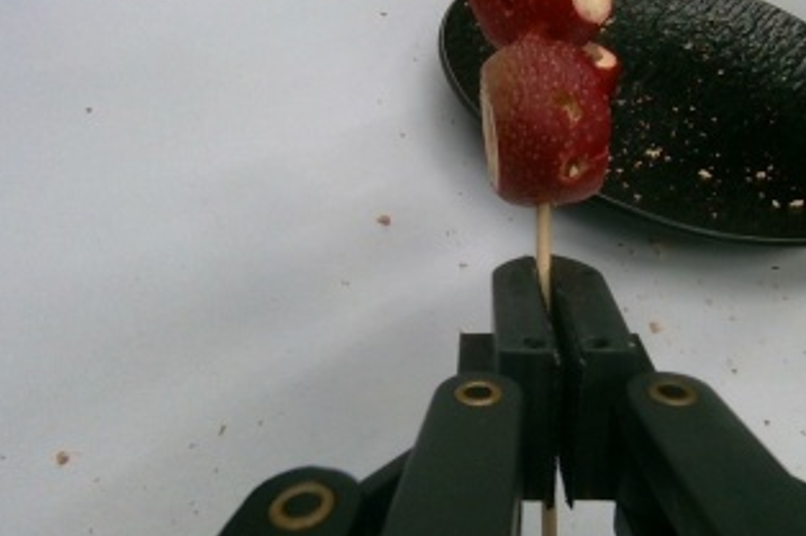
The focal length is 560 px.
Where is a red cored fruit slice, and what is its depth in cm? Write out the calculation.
Pixel: (542, 98)
Edges: (545, 39), (545, 201)
Size in the image = 201 − 39 = 162 px
Real size ≈ 2.6 cm
Depth = focal length × real size / size in the image = 560 × 2.6 / 162 = 9.0 cm
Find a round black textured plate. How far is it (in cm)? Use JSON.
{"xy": [766, 150], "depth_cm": 23.3}
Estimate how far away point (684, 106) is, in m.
0.249
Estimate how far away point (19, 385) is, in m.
0.137
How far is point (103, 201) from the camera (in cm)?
17.9
